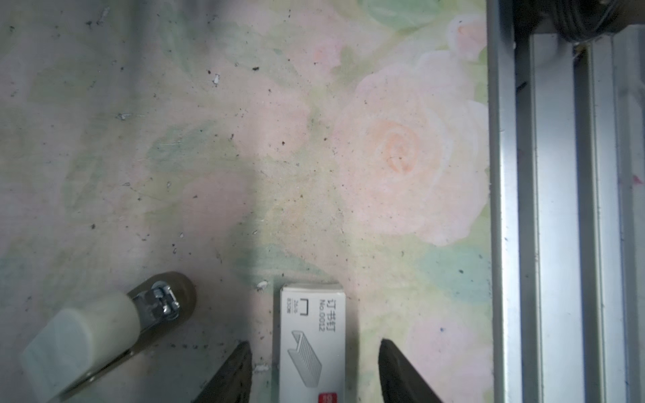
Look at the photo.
alignment offset from the gripper's centerline to the aluminium rail seen at (558,209):
Right: 0.129 m, up: 0.039 m
the aluminium rail seen at (558,209) range from camera:
0.118 m
